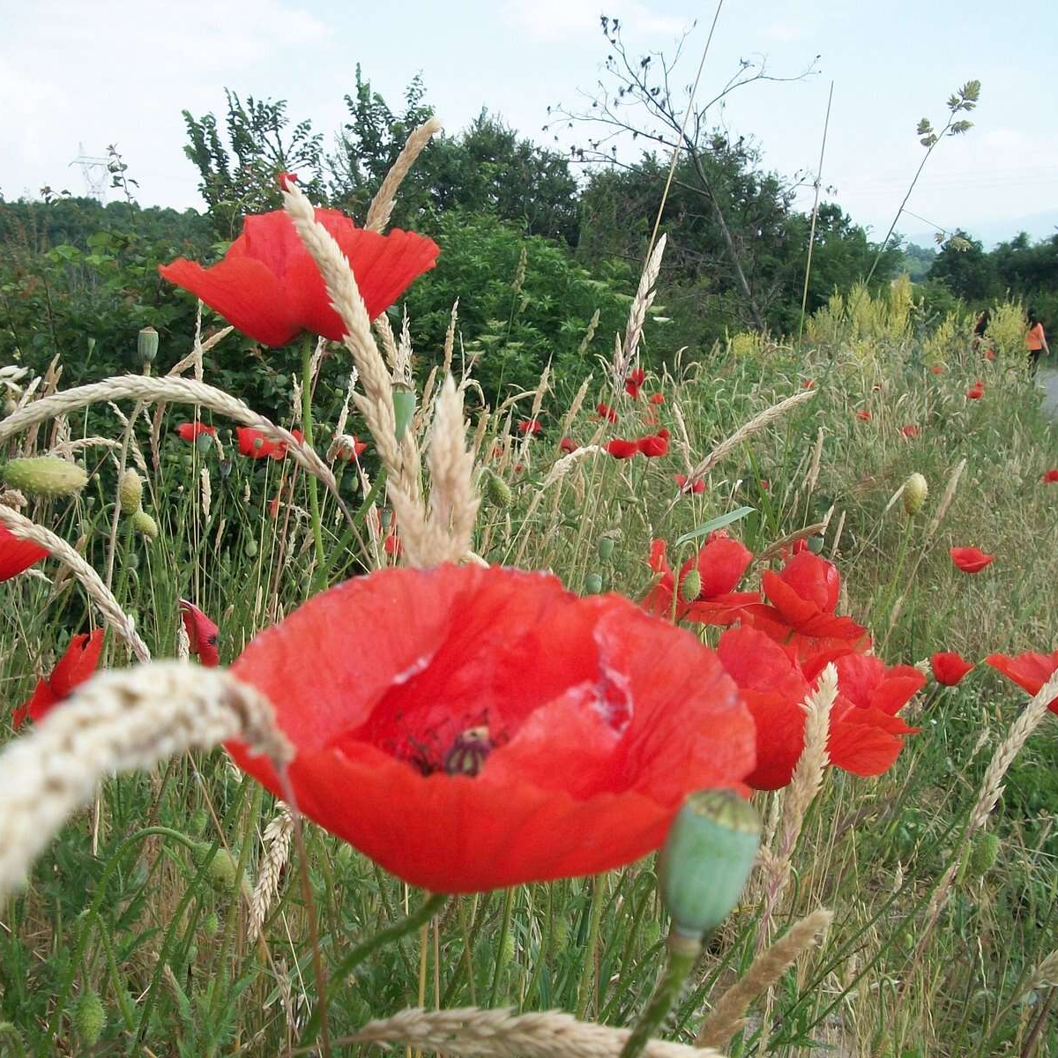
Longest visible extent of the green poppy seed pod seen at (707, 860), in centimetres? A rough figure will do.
2 cm

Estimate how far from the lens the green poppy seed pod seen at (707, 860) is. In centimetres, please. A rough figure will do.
19 cm

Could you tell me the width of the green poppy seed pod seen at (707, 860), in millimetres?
12 mm

